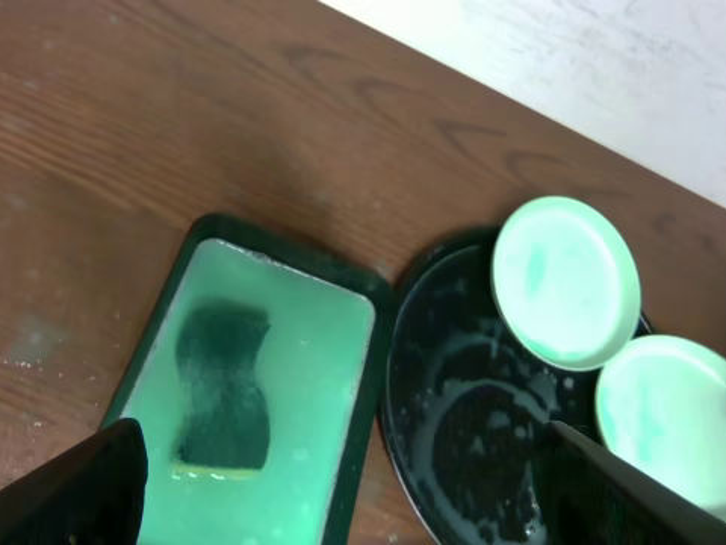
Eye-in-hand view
What's the depth to the spot at pixel (663, 468)?
Answer:
~0.514 m.
how far apart the spot at pixel (469, 445) and the spot at pixel (673, 87)
Answer:
~0.484 m.
Depth order question: does the spot at pixel (124, 185) come after the spot at pixel (637, 85) going away from the camera?
Answer:
No.
In this picture, how far from the camera is the spot at pixel (469, 445)?
Answer:
~0.446 m.
depth from camera for the spot at pixel (673, 87)
Answer:
~0.591 m.
distance from camera to the spot at pixel (247, 445)?
Answer:
~0.373 m.
